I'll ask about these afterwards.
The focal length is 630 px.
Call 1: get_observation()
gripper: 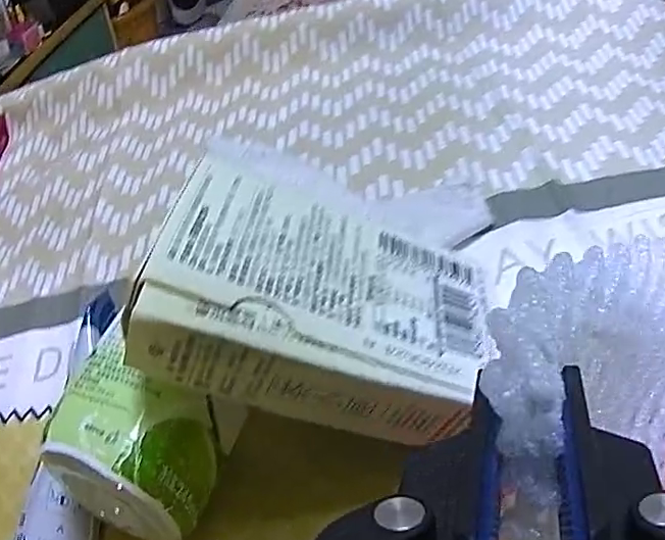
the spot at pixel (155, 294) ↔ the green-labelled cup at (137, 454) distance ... 49 millimetres.
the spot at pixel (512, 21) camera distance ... 412 millimetres.
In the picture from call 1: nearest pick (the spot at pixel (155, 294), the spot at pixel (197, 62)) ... The spot at pixel (155, 294).
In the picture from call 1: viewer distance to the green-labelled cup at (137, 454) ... 172 millimetres.
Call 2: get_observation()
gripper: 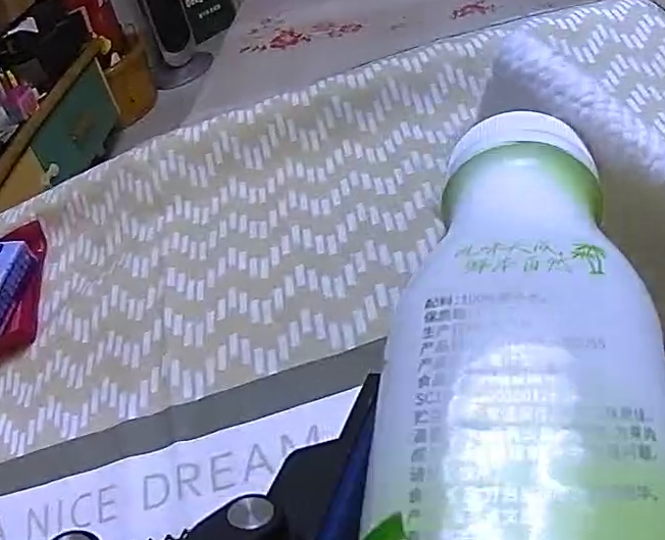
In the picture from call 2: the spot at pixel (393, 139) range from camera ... 440 millimetres.
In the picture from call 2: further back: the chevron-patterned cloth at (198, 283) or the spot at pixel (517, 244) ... The chevron-patterned cloth at (198, 283).
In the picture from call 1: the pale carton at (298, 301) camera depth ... 178 millimetres.
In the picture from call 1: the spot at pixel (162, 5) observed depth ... 2323 millimetres.
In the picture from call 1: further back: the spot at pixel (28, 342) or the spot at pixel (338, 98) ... The spot at pixel (338, 98).
